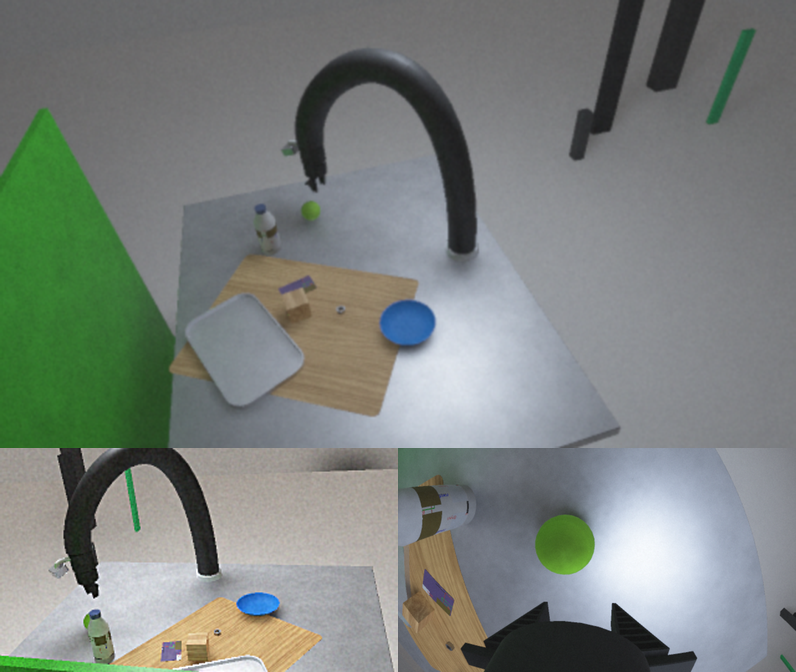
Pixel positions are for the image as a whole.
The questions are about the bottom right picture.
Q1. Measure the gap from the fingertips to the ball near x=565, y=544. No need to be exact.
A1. That's about 6 centimetres.

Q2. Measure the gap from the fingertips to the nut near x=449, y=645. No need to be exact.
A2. That's about 38 centimetres.

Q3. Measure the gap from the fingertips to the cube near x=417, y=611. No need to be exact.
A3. That's about 35 centimetres.

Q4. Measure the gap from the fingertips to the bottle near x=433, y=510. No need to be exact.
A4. That's about 17 centimetres.

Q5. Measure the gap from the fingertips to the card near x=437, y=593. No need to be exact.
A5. That's about 31 centimetres.

